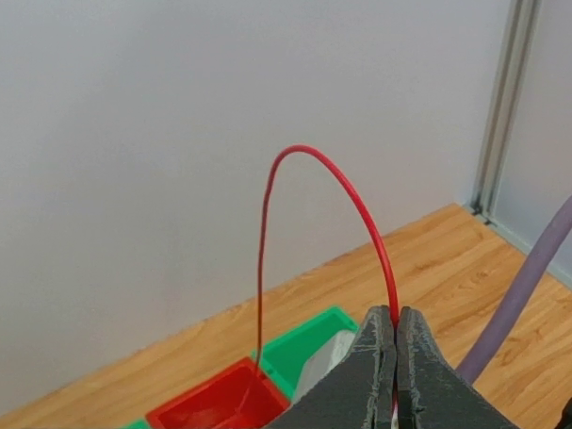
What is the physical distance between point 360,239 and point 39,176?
46.0cm

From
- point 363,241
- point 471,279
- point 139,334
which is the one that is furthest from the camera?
point 363,241

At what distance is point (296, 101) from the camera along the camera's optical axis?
0.712 meters

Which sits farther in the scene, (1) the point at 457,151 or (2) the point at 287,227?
(1) the point at 457,151

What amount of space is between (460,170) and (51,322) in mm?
614

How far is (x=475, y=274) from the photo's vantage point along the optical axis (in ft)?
2.841

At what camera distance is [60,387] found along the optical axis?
756mm

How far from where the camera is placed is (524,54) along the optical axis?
842 millimetres

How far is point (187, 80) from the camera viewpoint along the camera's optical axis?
0.628 m

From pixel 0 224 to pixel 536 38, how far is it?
2.261 ft

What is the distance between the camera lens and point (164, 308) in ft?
2.547

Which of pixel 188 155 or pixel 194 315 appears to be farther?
pixel 194 315

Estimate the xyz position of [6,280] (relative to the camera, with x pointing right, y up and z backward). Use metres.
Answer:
(-0.265, -0.066, -0.644)

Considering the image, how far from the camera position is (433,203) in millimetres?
967

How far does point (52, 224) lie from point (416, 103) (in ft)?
1.526

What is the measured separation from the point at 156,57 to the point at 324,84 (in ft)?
0.653

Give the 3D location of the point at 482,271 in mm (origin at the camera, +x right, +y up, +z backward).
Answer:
(291, -83, -869)

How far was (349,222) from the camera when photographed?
877 mm

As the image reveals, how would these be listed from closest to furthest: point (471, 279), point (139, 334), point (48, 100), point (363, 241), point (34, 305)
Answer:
1. point (48, 100)
2. point (34, 305)
3. point (139, 334)
4. point (471, 279)
5. point (363, 241)

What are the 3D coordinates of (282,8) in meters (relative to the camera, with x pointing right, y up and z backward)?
(0.000, 0.206, -0.638)

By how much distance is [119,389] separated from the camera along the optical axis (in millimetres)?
748

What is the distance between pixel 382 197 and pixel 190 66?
0.369 m

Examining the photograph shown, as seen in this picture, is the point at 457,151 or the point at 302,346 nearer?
the point at 302,346
